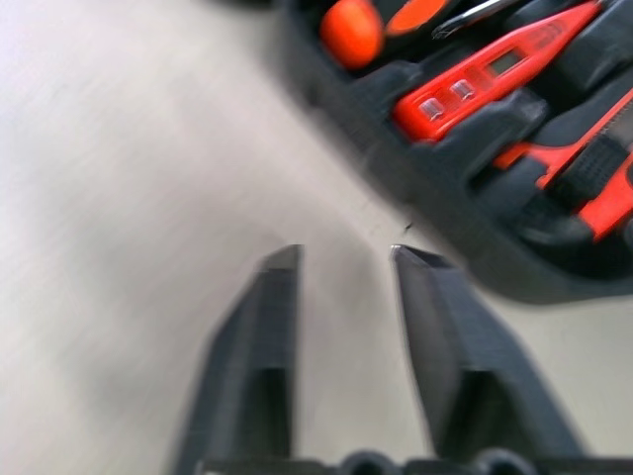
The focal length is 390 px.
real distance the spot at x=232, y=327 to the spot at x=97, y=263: 6.9 cm.
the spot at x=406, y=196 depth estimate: 13.6 cm.
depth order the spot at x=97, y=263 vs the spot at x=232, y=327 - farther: The spot at x=97, y=263.
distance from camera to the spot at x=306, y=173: 14.0 cm.
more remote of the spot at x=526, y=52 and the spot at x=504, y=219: The spot at x=526, y=52.
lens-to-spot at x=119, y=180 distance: 12.7 cm.
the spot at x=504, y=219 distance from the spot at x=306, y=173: 6.8 cm.
